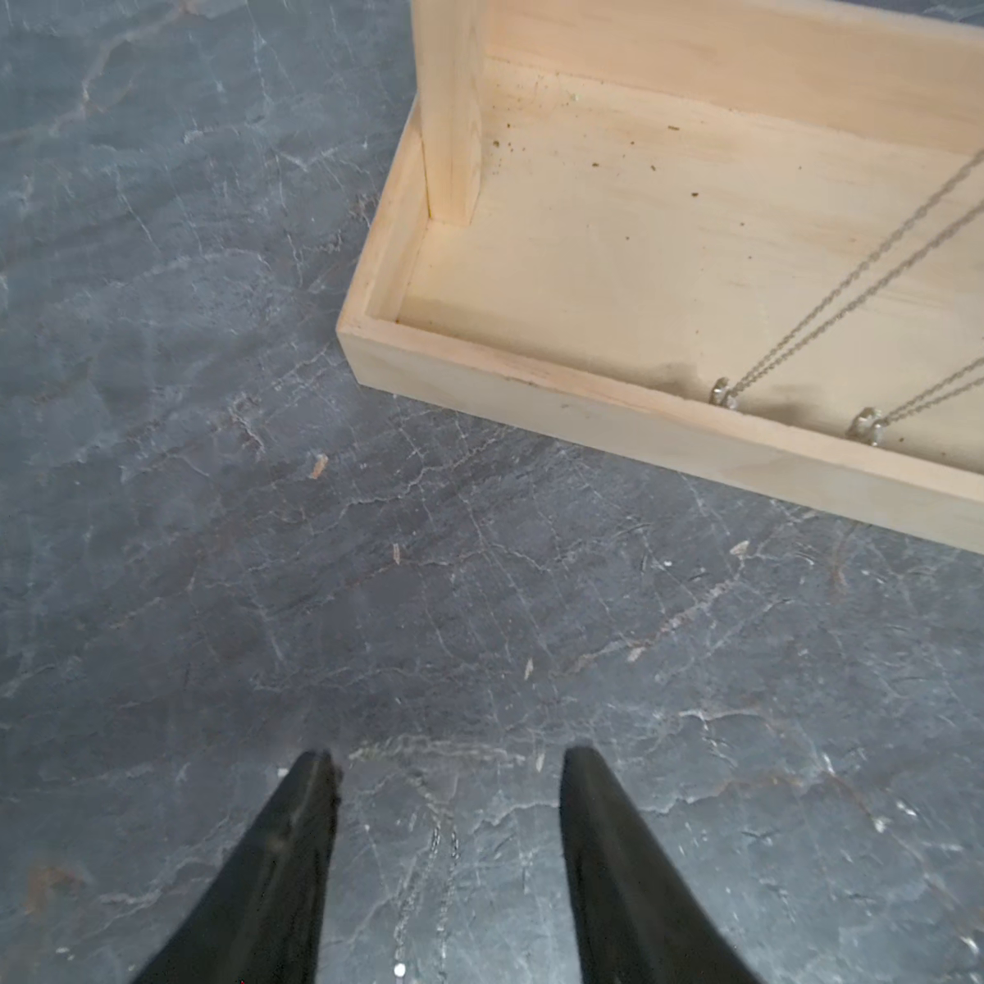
**Question:** How far left or right of the fingertips is the jewelry display stand at (536, 374) (centimetres)?
**Answer:** 2.9 right

**Question:** How far to go forward till I'm level with the jewelry display stand at (536, 374) (centimetres)? Digits only.
**Answer:** 8.9

